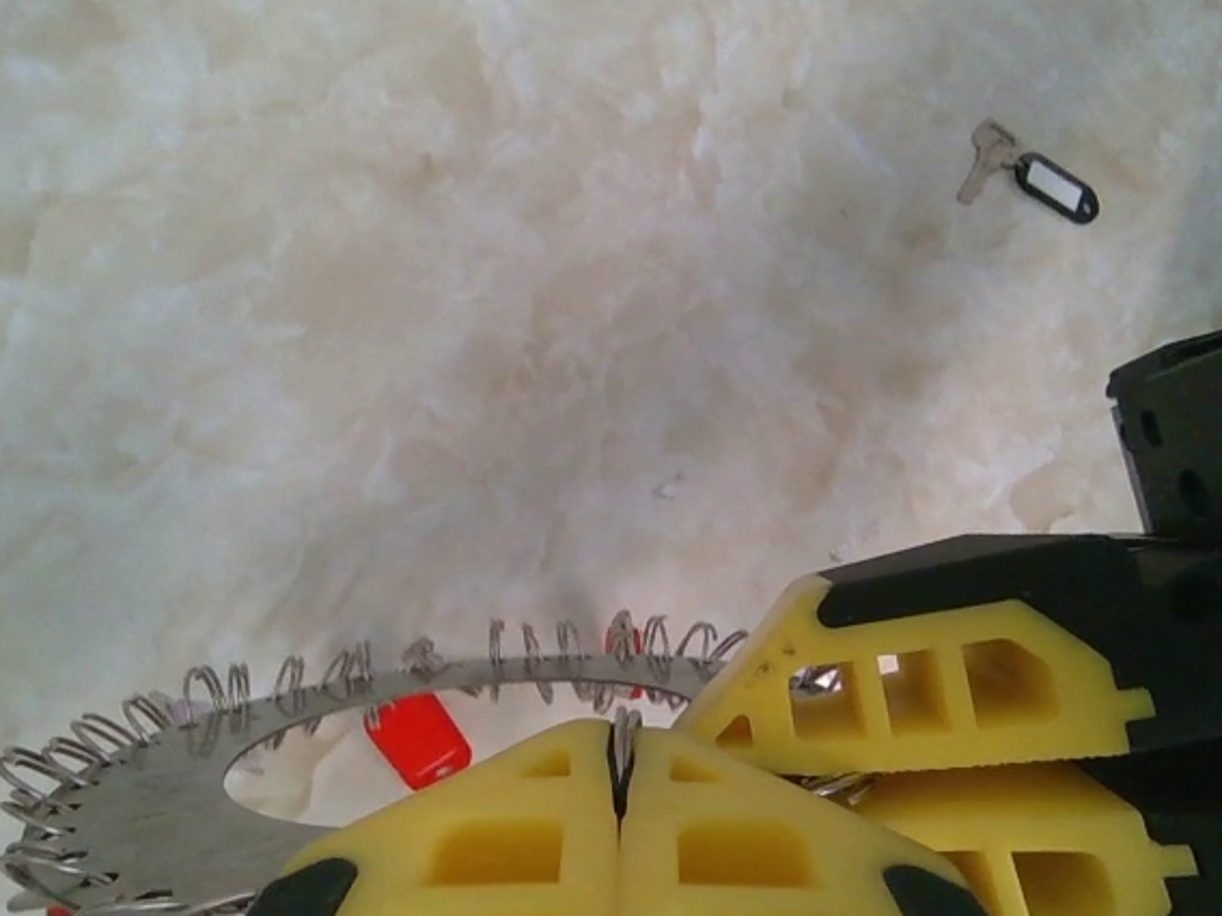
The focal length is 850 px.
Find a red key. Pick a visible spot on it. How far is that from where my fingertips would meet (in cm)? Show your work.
Where the fingertips would meet: at (619, 773), depth ≈ 9.4 cm
Red key: at (419, 738), depth ≈ 26.6 cm
Forward = object depth − fingertip depth = 26.6 − 9.4 = 17.2 cm
Right of the fingertips ≈ -6.2 cm
Down from the fingertips ≈ 5.2 cm
Total distance = √(forward² + right² + down²) = √(17.2² + (-6.2)² + 5.2²) = 19.0 cm
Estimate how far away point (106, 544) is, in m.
0.265
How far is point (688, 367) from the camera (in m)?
0.332
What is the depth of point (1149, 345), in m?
0.395
